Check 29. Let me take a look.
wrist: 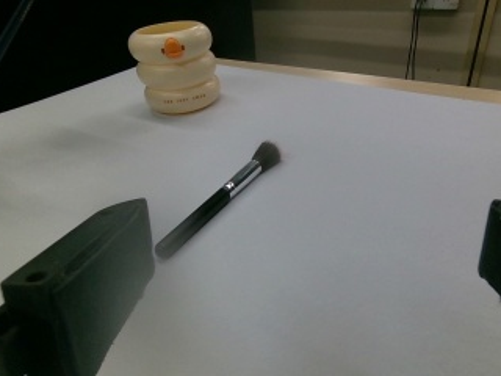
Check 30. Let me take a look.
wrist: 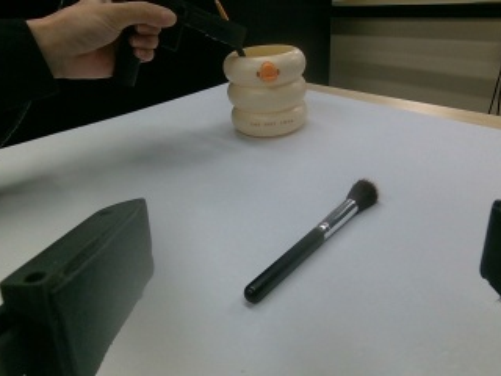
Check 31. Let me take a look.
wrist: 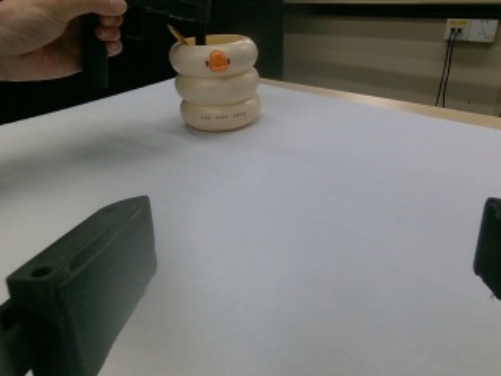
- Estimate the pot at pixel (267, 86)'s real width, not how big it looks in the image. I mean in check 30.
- To grasp the pot at pixel (267, 86), the gripper must open about 9.7 cm.
